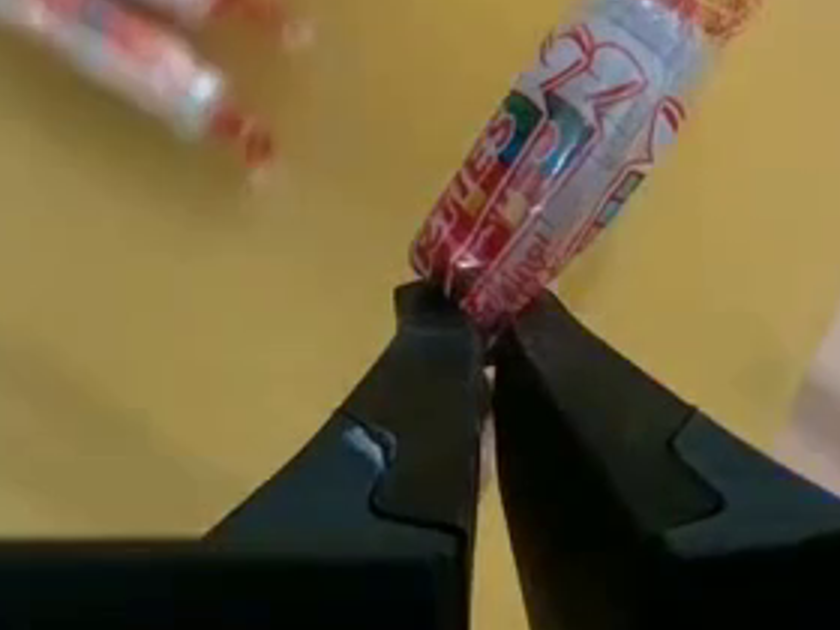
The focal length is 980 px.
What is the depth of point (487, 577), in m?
0.183
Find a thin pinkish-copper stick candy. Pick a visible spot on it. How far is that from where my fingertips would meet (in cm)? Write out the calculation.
Where the fingertips would meet: at (504, 341), depth: about 10.9 cm
Thin pinkish-copper stick candy: at (610, 91), depth: about 9.9 cm
Ahead = object depth - fingertip depth = 9.9 - 10.9 = -1.0 cm
Right of the fingertips: about 1.0 cm
Down from the fingertips: about -2.7 cm
Straight-line distance = sqrt(ahead^2 + right^2 + down^2) = sqrt((-1.0)^2 + 1.0^2 + (-2.7)^2) = 3.0 cm
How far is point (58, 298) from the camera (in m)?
0.180
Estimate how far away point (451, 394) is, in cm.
7.9
